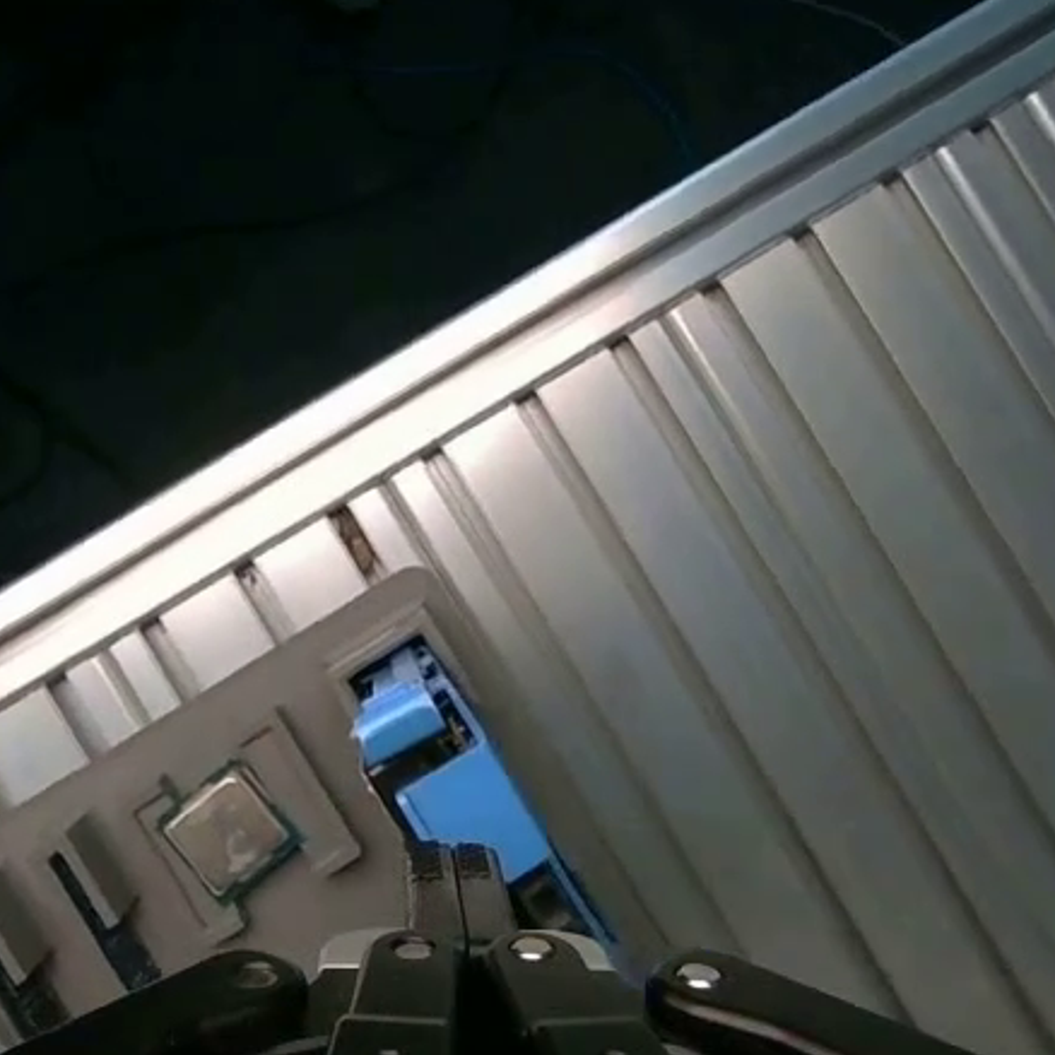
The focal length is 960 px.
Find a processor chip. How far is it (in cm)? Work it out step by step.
Location: (225, 829)
Edge pixels: (196, 790), (260, 875)
Size in pixels = √((260 - 196)² + (875 - 790)²) = 106 px
Real size ≈ 3.6 cm
Depth = focal length · real size / size in pixels = 960 · 3.6 / 106 = 32.6 cm
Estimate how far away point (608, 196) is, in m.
1.16
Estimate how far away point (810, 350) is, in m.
0.35
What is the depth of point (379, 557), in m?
0.34
